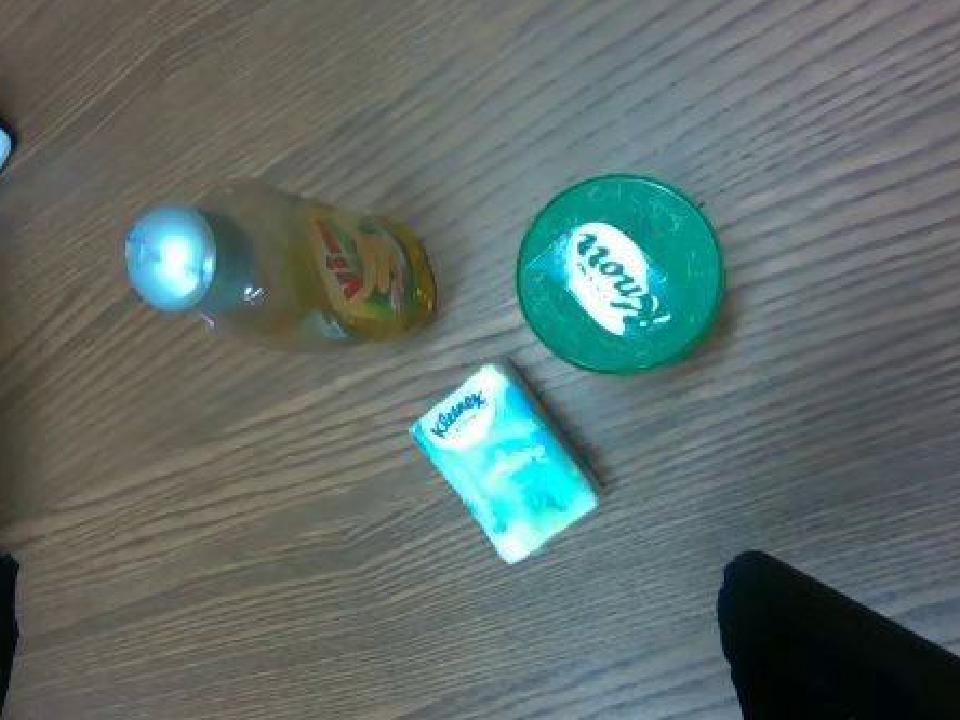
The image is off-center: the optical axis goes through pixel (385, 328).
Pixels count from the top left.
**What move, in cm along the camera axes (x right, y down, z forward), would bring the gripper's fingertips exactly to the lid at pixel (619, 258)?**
[7.4, -5.7, 12.8]

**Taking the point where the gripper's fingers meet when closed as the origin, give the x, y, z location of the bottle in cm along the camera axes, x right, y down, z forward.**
[-2.7, -5.2, 13.5]

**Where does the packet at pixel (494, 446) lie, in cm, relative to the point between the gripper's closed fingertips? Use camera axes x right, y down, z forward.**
[4.6, 1.5, 20.4]

